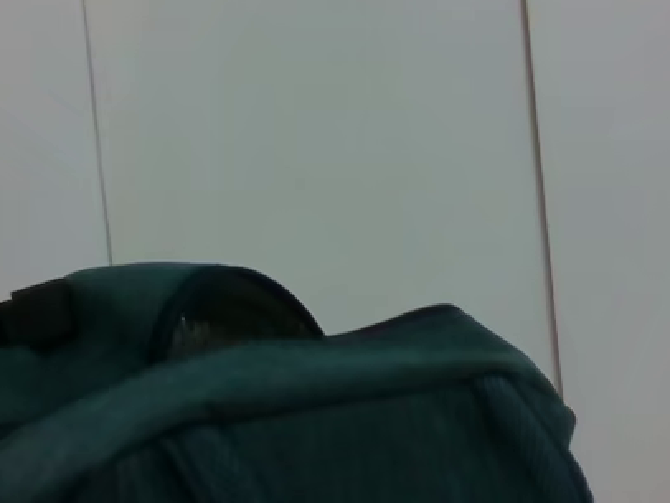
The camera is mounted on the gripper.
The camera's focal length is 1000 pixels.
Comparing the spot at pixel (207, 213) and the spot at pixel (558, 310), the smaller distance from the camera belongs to the spot at pixel (558, 310).
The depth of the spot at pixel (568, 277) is 0.567 m.
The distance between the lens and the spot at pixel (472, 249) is 0.605 m.
